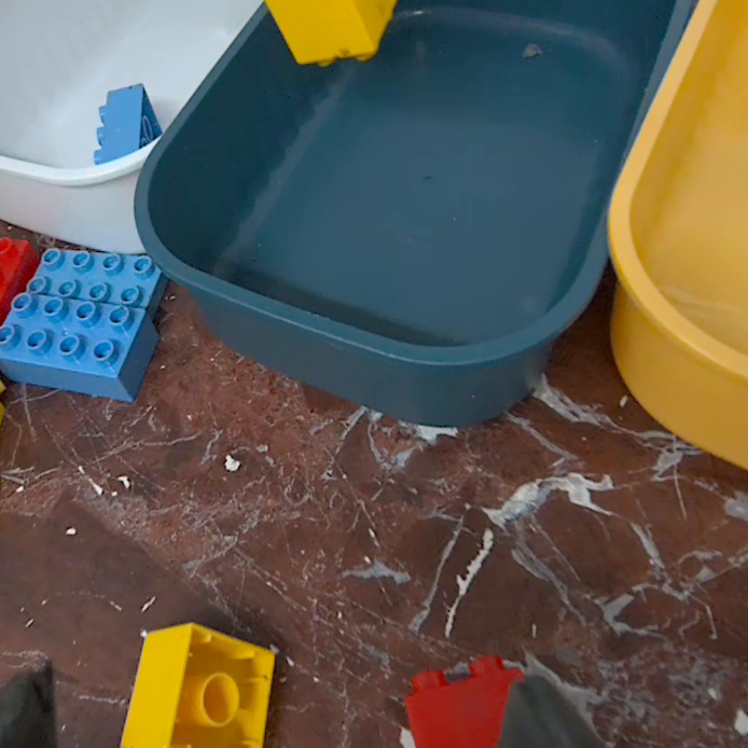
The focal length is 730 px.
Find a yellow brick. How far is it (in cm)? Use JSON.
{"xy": [204, 676], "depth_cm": 21.5}
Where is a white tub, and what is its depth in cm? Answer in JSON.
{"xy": [125, 7], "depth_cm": 46.3}
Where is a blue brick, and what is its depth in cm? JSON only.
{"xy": [82, 348], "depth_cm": 29.8}
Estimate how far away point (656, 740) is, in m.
0.20
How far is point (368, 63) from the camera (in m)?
0.39
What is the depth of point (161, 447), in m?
0.29
